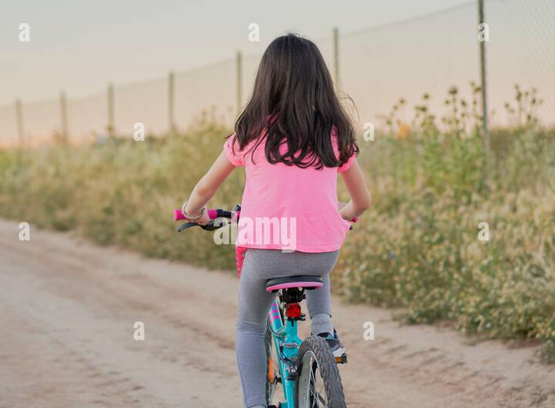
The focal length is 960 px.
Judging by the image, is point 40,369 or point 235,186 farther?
point 235,186

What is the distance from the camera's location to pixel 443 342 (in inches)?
311

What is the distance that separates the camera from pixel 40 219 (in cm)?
1903

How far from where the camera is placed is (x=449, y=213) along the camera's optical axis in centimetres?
1000

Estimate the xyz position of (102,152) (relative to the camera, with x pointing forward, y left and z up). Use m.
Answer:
(21.37, 3.90, 1.14)

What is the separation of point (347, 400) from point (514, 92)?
6.35 meters

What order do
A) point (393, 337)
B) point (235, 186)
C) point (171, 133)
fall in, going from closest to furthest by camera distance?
point (393, 337) → point (235, 186) → point (171, 133)

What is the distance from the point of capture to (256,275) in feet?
14.0

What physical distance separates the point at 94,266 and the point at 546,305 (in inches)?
301

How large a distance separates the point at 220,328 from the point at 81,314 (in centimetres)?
171

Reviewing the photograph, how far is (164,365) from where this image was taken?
7.80 meters

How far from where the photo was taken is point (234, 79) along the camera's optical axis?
18.4 m

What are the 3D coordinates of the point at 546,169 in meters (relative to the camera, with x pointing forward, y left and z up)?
(10.28, -2.85, 0.36)

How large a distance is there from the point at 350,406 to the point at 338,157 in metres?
2.84

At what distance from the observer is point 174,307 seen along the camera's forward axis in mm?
10346

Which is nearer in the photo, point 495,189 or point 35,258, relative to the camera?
point 495,189

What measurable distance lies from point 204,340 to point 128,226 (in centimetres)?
678

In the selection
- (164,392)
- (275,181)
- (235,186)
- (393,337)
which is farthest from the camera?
(235,186)

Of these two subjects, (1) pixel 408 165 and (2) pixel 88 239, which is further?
(2) pixel 88 239

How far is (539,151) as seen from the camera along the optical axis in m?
11.0

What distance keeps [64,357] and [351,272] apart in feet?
11.1

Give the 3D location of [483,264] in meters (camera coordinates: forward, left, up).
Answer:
(8.43, -1.81, -0.53)

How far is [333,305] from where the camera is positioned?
9.82m
